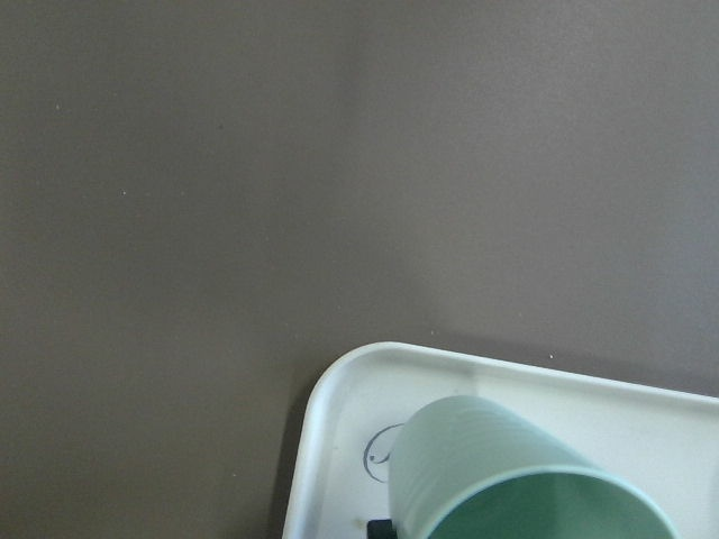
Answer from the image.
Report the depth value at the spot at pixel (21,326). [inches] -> 8.3 inches
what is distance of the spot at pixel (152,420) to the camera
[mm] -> 217 millimeters
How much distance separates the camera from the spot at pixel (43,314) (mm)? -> 212 millimeters
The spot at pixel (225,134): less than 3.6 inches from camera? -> No
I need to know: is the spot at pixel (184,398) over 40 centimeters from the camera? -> No
